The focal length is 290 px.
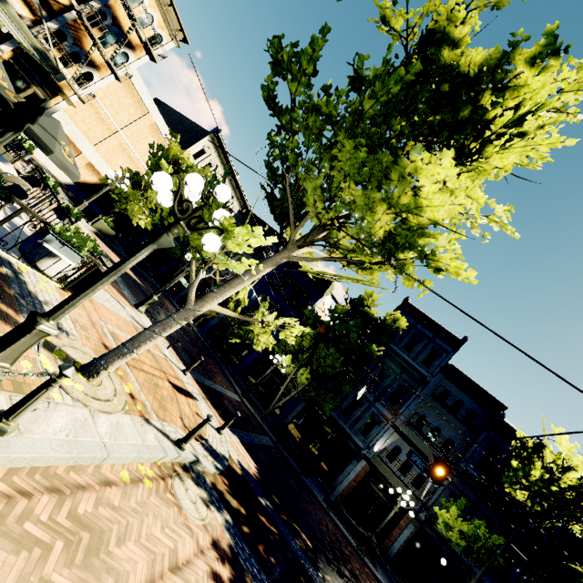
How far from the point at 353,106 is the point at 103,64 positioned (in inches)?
851

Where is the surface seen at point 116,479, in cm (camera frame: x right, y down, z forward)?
(-250, 268, 415)

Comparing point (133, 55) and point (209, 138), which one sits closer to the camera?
point (133, 55)

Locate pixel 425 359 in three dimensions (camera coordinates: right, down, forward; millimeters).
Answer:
(10025, 5064, 21750)

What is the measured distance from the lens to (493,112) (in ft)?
14.7

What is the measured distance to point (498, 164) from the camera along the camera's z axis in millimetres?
4590

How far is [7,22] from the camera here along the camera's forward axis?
19.9 feet

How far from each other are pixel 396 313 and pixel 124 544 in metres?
17.6

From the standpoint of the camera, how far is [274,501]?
30.3 ft

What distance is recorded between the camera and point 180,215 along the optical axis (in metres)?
3.88

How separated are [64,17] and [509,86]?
866 inches

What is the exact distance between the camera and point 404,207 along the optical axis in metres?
4.44

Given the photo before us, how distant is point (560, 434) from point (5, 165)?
13.0m

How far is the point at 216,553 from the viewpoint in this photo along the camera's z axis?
4.83m

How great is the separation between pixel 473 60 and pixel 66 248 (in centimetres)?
835

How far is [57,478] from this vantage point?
11.1 ft

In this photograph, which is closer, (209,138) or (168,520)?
(168,520)

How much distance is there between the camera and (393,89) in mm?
3701

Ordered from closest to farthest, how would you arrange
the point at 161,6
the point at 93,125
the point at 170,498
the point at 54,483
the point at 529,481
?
the point at 54,483
the point at 170,498
the point at 529,481
the point at 161,6
the point at 93,125

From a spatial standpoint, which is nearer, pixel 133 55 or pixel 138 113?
pixel 133 55

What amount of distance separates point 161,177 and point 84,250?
4519 mm

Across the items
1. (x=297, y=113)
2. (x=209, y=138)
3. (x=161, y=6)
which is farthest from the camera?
(x=209, y=138)

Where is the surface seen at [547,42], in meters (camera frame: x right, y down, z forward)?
(3.58, -3.48, 4.07)
